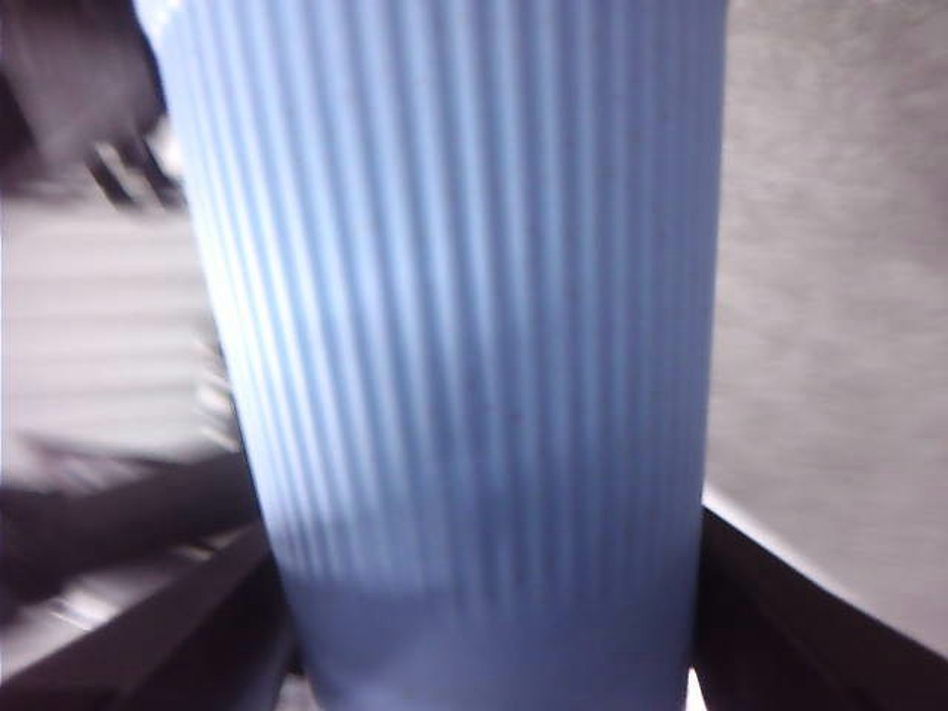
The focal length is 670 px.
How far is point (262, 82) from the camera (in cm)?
6.2
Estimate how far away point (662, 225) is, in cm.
7.0
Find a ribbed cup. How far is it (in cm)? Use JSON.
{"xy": [461, 356], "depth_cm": 6.8}
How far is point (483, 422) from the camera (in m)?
0.070
